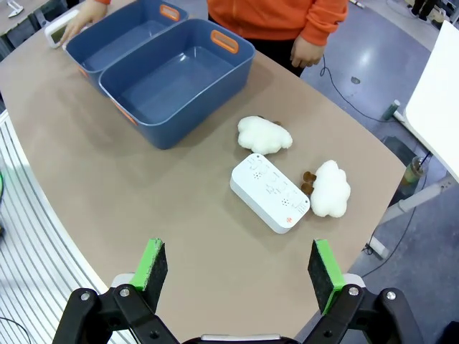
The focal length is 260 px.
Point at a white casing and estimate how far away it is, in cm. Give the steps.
Position in the image: (276, 200)
Endpoints: (239, 164), (298, 221)
Apparent size = √((298 − 239)² + (221 − 164)²) = 82 px
Real size ≈ 13.3 cm
Distance from the camera = focal length × real size ÷ apparent size = 260 × 13.3 ÷ 82 = 42.2 cm
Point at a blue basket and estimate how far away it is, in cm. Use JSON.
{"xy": [177, 78], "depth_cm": 55.3}
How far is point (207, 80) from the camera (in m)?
0.550
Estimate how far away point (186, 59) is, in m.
0.580
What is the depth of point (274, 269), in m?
0.411
